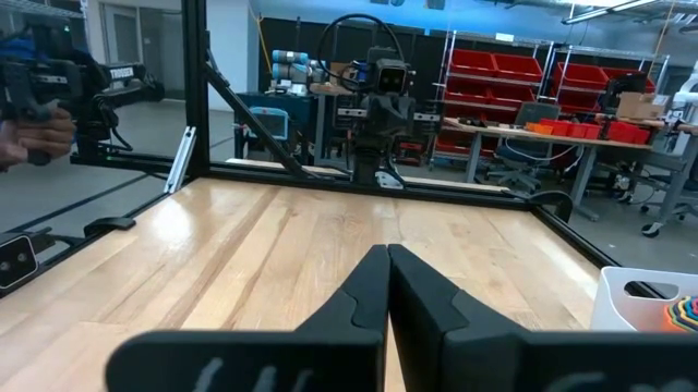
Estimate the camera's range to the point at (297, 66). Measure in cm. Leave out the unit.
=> 277.9
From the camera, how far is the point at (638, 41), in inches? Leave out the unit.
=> 161.6
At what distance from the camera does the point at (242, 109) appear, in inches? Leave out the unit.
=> 28.3
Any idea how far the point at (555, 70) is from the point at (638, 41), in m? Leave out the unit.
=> 1.404
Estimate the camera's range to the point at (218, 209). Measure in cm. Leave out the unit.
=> 59.9
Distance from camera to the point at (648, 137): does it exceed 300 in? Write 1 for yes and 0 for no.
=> 0
